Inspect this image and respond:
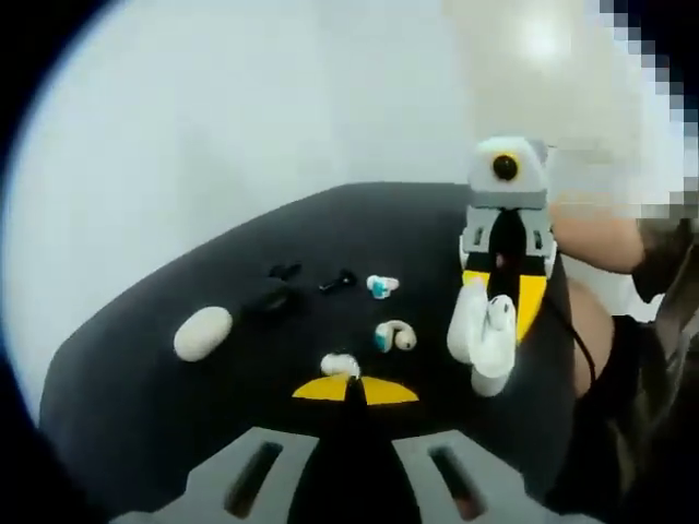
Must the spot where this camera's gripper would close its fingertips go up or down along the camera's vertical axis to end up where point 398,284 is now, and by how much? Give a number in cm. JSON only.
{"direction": "up", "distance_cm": 3.7}

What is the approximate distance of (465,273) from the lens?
154 millimetres

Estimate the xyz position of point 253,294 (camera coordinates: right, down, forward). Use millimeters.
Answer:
(-92, 22, 192)

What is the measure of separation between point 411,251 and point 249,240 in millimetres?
307

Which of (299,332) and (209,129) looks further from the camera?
(209,129)

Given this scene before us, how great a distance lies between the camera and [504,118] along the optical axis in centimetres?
44.0

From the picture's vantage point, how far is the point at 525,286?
0.121 meters

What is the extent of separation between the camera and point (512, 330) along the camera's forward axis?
0.097 meters

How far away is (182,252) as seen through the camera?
448 mm

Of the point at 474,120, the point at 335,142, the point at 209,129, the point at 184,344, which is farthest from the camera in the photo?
the point at 335,142

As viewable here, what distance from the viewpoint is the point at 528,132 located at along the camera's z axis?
16.45 inches

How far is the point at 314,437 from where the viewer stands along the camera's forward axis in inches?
2.28

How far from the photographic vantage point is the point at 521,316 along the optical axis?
0.368 feet

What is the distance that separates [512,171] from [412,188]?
0.486 meters

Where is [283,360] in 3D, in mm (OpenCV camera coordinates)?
(-51, 64, 147)

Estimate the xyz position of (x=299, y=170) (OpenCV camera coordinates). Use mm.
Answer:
(-180, -315, 674)

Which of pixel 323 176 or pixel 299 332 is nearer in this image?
pixel 299 332

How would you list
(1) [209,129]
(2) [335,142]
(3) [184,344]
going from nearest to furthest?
(3) [184,344]
(1) [209,129]
(2) [335,142]

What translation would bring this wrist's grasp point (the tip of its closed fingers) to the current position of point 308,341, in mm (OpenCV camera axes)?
(-33, 2, 38)

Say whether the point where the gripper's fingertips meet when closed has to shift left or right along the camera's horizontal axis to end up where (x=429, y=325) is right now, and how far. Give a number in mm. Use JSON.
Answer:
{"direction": "right", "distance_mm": 55}

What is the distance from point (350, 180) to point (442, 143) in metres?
0.379

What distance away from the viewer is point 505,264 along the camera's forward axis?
0.169 metres

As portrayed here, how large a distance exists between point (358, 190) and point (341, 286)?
20.50 inches

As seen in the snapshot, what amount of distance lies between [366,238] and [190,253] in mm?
407

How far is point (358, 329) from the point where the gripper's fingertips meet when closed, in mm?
43

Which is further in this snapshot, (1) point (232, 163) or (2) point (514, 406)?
(1) point (232, 163)

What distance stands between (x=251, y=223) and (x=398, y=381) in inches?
21.53
